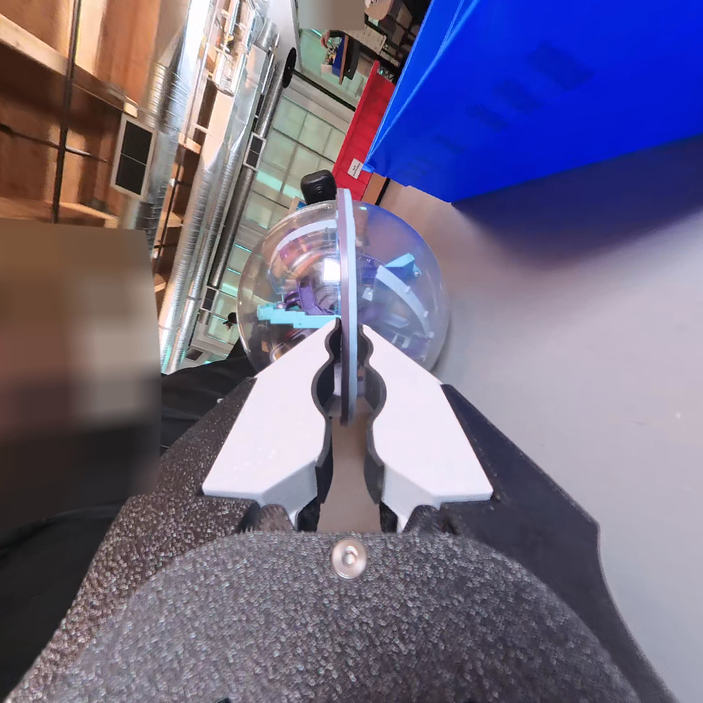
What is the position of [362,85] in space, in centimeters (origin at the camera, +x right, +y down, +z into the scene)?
(18.4, -437.9, 484.8)

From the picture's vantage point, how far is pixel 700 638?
0.07 m

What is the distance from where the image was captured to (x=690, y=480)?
83mm

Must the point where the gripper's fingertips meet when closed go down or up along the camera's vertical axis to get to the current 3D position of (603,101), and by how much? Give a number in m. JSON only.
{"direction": "up", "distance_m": 0.082}

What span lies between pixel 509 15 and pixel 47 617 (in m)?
0.44

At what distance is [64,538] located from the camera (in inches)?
10.75

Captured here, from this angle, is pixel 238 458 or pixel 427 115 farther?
pixel 427 115

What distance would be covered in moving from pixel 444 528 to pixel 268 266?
156 millimetres

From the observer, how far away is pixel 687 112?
4.16 inches

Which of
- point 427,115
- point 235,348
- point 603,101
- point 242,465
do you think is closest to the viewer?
point 242,465

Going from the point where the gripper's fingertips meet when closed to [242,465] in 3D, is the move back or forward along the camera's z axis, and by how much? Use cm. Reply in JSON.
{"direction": "back", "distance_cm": 8.4}

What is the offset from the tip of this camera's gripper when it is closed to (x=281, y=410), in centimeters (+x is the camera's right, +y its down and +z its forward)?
(-2.0, 3.1, -6.9)

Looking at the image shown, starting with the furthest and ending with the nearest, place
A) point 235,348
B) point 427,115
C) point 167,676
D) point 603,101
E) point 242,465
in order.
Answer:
point 235,348, point 427,115, point 603,101, point 242,465, point 167,676

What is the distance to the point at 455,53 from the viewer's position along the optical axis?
0.11 m

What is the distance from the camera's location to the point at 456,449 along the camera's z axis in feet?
0.24

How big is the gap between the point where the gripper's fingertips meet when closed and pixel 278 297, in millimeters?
46

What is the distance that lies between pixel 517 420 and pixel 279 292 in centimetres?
14.1

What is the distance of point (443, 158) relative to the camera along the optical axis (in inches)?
8.46

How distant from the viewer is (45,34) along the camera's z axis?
2.44 meters

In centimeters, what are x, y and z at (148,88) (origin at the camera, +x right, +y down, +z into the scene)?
(-195.6, -253.6, 284.7)

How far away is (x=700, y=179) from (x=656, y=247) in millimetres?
26

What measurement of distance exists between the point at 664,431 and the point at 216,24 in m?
6.60

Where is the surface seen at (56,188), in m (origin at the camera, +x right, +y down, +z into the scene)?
(-2.381, -1.321, 2.384)

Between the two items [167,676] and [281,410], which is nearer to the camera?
[167,676]

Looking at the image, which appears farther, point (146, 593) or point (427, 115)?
point (427, 115)

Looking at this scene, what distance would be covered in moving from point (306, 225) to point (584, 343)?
150mm

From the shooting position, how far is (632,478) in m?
0.10
